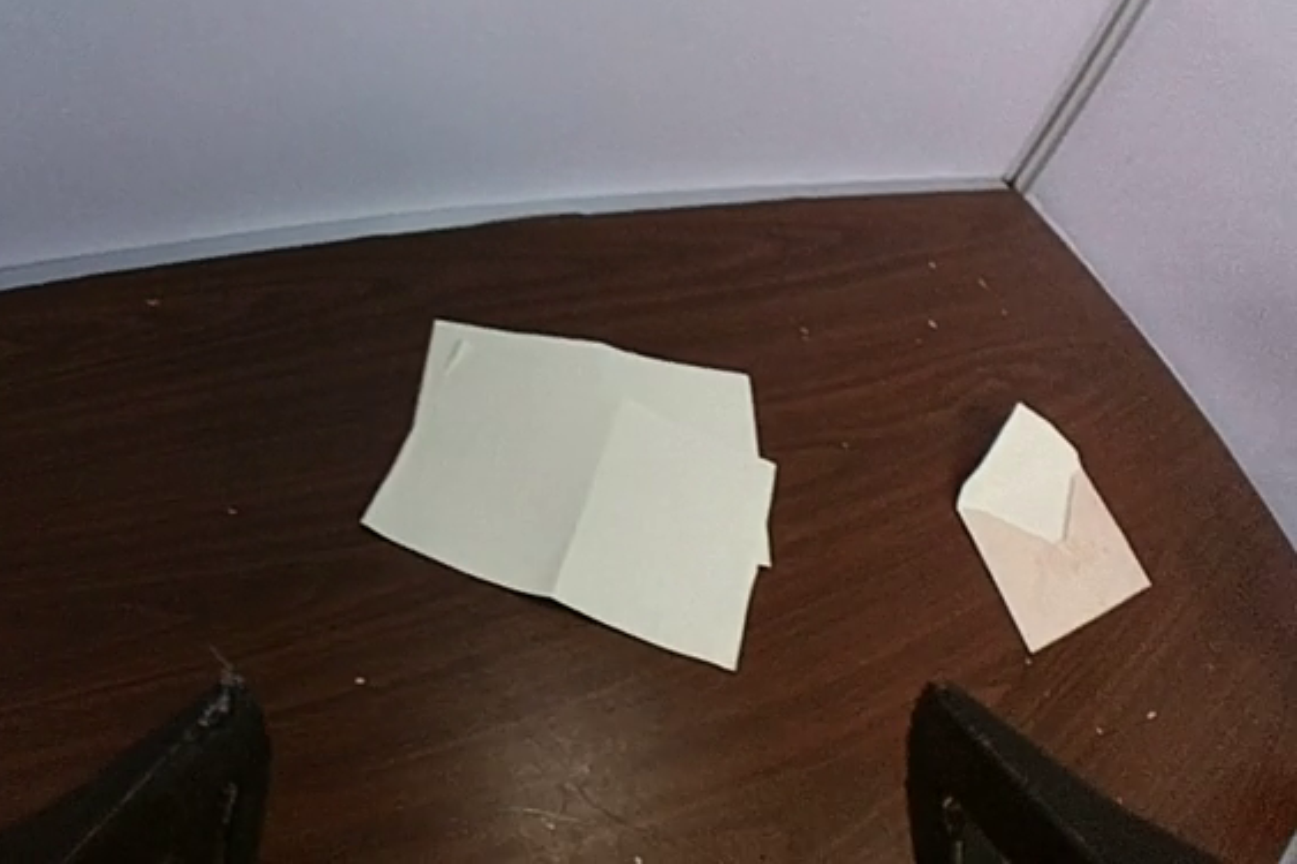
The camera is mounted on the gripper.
Prompt: For a grab at the centre of this view, which way would the grab be too far relative to the pale pinkish-cream envelope, left or right?
(A) left
(B) right
Response: A

Prompt: If the wrist turned the camera toward the pale pinkish-cream envelope, would it be turning right or left?
(A) right
(B) left
Response: A

